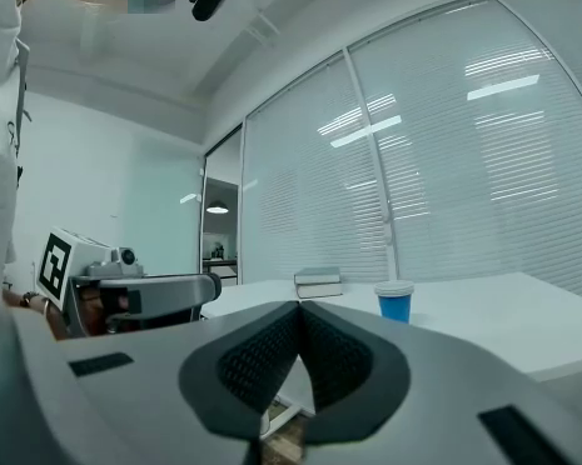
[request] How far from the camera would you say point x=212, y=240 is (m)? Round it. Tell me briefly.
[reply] Estimated at 2.4m.
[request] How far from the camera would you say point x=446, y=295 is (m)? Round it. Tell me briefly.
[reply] Estimated at 0.4m.
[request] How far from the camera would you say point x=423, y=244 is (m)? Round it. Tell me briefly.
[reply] Estimated at 0.7m.
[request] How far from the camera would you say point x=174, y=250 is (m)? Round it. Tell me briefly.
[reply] Estimated at 1.9m.
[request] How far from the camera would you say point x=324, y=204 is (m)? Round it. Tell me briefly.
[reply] Estimated at 1.0m.
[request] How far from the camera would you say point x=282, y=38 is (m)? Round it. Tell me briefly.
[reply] Estimated at 1.3m.
